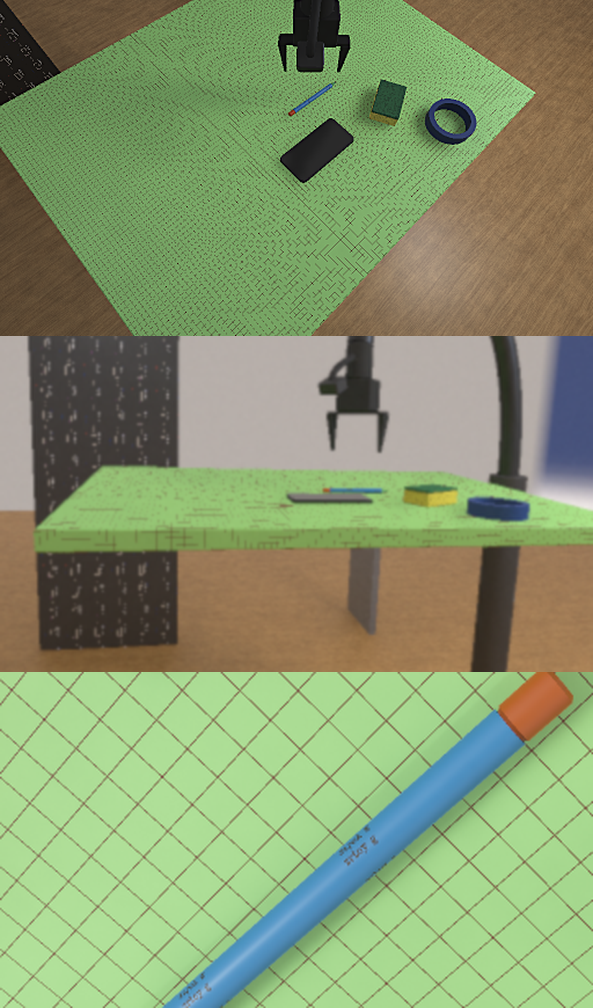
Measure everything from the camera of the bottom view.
Say the depth of the pen near (x=363, y=854). In centimeters, please.
=> ~19.1 cm
Given 44 cm, is point (x=513, y=790) nearer the camera than that?
=> Yes
Does the gap between the lens and point (x=153, y=929) exceed 10 cm?
=> Yes
Depth estimate for point (x=450, y=678), please. In centimeters, please.
=> ~18.7 cm
What's the depth of point (x=525, y=720) in this frame, in centimeters?
=> ~17.7 cm
Could you estimate how far point (x=187, y=743) is from the camera, in centimeters?
=> ~19.9 cm
If I'm looking through this camera, how far away is point (x=329, y=902), in centimeters?
=> ~19.5 cm
